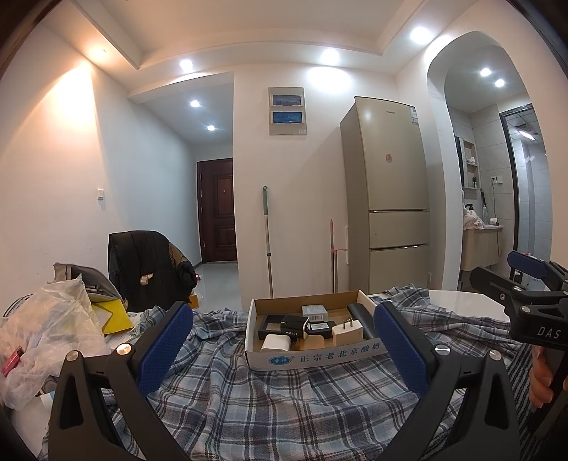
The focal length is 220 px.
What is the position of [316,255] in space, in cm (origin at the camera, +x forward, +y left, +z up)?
(179.3, -26.9, -13.0)

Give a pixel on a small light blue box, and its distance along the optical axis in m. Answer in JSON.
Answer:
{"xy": [314, 310], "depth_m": 0.402}

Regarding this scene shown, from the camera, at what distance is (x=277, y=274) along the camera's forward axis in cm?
179.4

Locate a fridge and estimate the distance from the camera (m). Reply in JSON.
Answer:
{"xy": [387, 195], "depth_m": 1.296}

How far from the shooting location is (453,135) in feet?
4.35

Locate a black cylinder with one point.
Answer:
(360, 319)

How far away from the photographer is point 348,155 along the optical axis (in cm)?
159.8

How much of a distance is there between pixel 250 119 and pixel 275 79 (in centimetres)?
49.7

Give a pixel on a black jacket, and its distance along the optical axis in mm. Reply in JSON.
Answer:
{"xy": [149, 270], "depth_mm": 1243}

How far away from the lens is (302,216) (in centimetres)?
177.1

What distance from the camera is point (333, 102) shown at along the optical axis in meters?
1.68

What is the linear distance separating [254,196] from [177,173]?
2.31m

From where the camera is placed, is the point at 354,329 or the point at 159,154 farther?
the point at 159,154

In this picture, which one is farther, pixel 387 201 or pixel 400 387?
pixel 387 201

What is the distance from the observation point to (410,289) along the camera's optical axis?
1.494 feet

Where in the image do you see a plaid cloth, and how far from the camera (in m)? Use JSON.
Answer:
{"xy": [284, 401], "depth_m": 0.197}

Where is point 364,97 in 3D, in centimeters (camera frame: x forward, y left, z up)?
(121.2, -56.3, 99.0)

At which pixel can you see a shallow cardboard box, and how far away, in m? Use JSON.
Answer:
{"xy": [312, 356], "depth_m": 0.274}

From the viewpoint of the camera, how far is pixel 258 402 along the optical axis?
0.692ft

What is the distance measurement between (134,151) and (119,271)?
1.59m

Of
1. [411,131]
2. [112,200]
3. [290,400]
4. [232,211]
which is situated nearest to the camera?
[290,400]

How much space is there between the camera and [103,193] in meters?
1.46

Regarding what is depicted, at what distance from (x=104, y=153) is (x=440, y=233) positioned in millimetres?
3074
